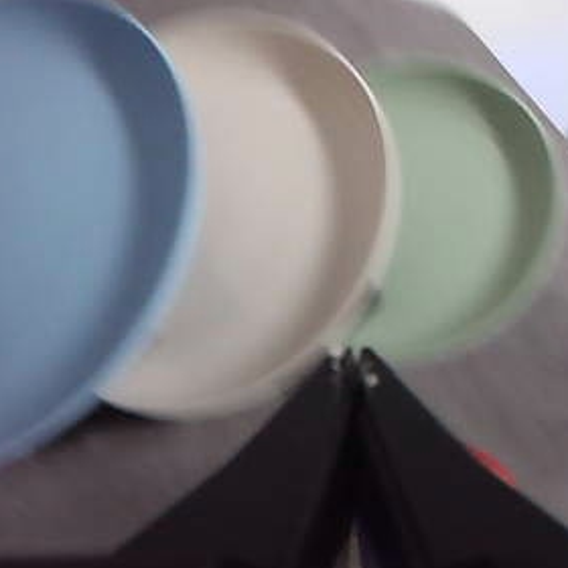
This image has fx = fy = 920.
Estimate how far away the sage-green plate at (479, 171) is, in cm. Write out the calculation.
Real size ≈ 17.9 cm
Opposite edges: (454, 350), (466, 70)
Size in the image = √((466 − 454)² + (350 − 70)²) = 280 px
Depth = focal length × real size / size in the image = 920 × 17.9 / 280 = 58.8 cm
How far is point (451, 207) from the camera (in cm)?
57.7
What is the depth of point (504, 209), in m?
0.57
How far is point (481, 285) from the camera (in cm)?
55.1
